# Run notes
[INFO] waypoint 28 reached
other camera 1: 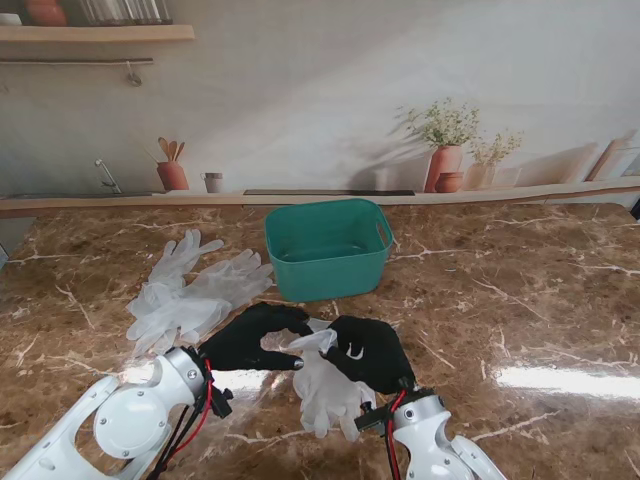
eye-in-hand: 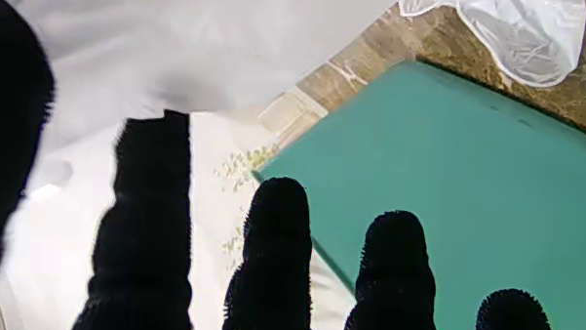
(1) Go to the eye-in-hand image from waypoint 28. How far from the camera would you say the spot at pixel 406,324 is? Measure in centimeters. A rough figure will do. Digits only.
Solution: 11
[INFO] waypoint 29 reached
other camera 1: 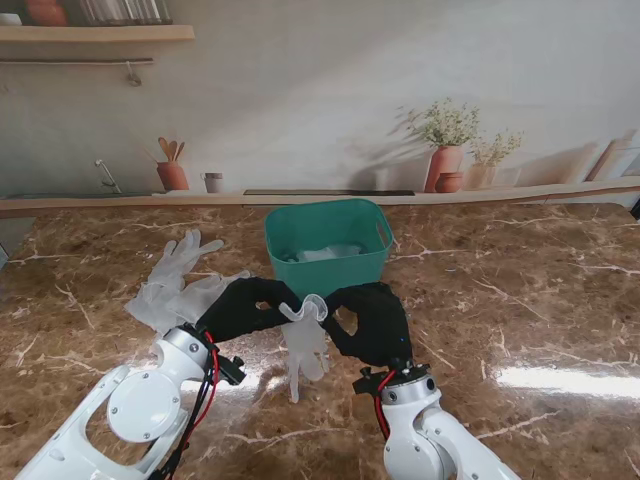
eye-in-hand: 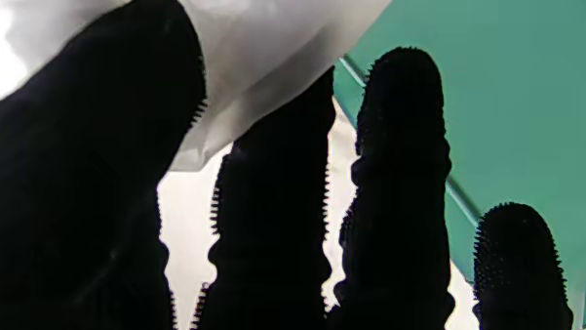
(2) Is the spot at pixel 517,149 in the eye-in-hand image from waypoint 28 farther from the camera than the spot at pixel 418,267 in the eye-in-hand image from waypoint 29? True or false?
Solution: true
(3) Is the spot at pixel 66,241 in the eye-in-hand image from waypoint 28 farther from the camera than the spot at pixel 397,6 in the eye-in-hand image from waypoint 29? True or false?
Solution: true
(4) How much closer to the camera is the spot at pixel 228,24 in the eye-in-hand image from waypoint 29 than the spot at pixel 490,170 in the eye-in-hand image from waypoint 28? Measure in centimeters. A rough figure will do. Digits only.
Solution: 18
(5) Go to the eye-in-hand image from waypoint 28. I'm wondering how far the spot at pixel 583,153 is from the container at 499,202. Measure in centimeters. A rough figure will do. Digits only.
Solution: 5
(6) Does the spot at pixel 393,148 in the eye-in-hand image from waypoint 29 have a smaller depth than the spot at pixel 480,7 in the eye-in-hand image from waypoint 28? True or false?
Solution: true
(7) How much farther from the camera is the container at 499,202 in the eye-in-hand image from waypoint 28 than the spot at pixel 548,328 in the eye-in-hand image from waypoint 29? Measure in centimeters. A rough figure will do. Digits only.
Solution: 17
